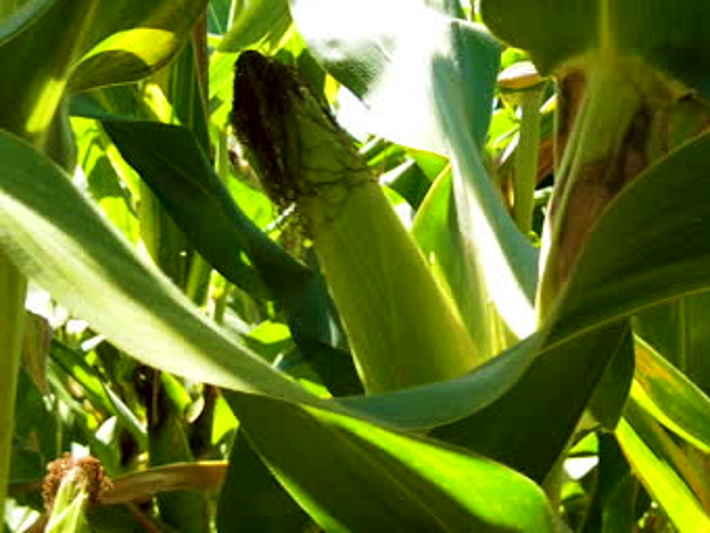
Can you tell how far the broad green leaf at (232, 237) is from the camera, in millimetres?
1568 millimetres
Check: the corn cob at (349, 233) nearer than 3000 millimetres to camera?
yes
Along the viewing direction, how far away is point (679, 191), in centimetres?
108.0 centimetres
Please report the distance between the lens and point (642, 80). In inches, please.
50.1 inches
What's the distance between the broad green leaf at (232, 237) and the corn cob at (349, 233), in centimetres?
23.6 centimetres
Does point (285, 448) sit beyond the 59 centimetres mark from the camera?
yes
